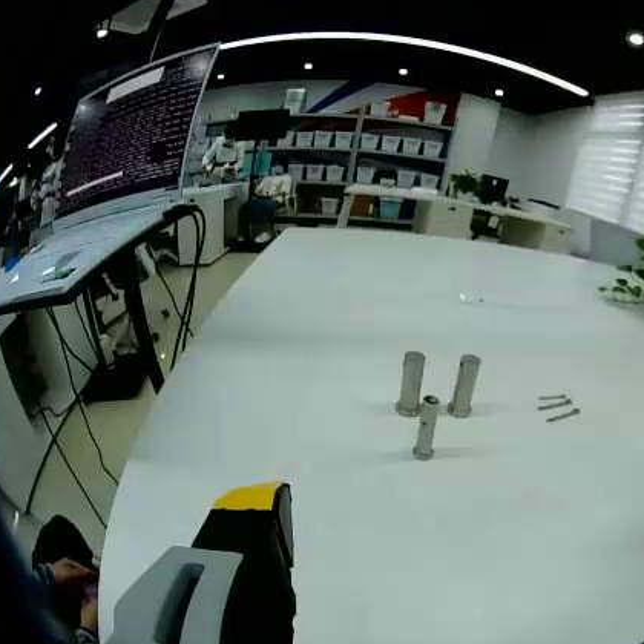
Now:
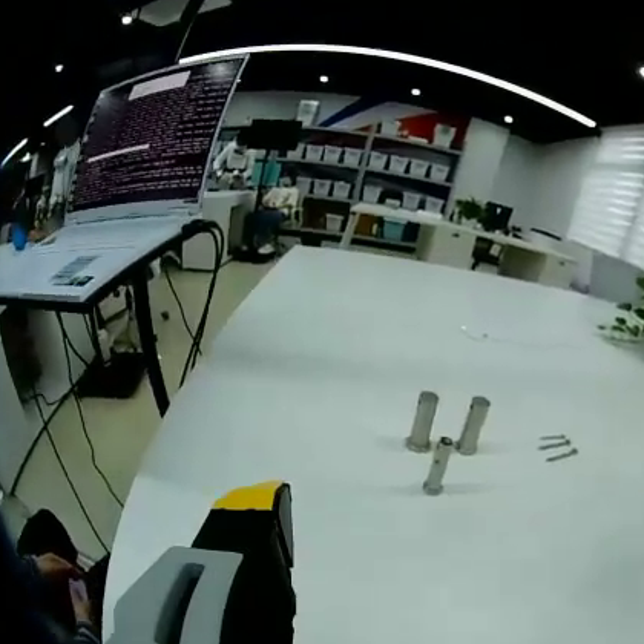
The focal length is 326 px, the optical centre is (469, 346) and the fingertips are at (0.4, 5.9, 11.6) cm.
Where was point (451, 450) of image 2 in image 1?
[439, 411]
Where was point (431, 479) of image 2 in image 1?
[420, 443]
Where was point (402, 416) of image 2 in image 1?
[390, 380]
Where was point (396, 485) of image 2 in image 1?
[386, 451]
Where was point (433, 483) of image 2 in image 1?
[423, 448]
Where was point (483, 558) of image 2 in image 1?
[476, 526]
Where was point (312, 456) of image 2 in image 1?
[302, 429]
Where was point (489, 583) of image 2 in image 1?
[482, 553]
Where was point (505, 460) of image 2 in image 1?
[501, 421]
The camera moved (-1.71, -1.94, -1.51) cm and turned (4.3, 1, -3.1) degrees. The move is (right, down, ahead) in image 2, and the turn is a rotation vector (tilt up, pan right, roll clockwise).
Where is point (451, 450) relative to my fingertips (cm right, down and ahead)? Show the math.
Match in image 1: (439, 411)
Lens distortion: small
Without the rotation = (439, 411) rotated by (-4.3, -1, 3.1) degrees = (428, 435)
Disparity in x = 428 - 451 = -23 px
Pixels from centre = 428 - 469 = -41 px
Depth = (focal length × move right - pixels from centre × move ahead) / disparity = (326 × (-1.71) - (-41) × (-1.51)) / (-23) = (-557.46 - 61.91) / (-23) = -619.37 / (-23) = 26.9 cm
Right of the camera ≈ -1.6 cm
Down from the camera ≈ 8.9 cm
Offset = (right, down, depth) - fingertips = (-1.6, 8.9, 26.9) - (0.4, 5.9, 11.6) = (-2.0, 3.0, 15.3) cm
Between the fingers? no
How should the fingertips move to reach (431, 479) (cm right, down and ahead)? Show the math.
Match in image 1: (420, 443)
Lens distortion: small
Without the rotation = (420, 443) rotated by (-4.3, -1, 3.1) degrees = (407, 468)
Disparity in x = 407 - 431 = -24 px
Pixels from centre = 407 - 469 = -62 px
Depth = (focal length × move right - pixels from centre × move ahead) / disparity = (326 × (-1.71) - (-62) × (-1.51)) / (-24) = (-557.46 - 93.62) / (-24) = -651.08 / (-24) = 27.1 cm
Right of the camera ≈ -3.4 cm
Down from the camera ≈ 11.7 cm
Offset = (right, down, depth) - fingertips = (-3.4, 11.7, 27.1) - (0.4, 5.9, 11.6) = (-3.8, 5.8, 15.5) cm
Between the fingers? no
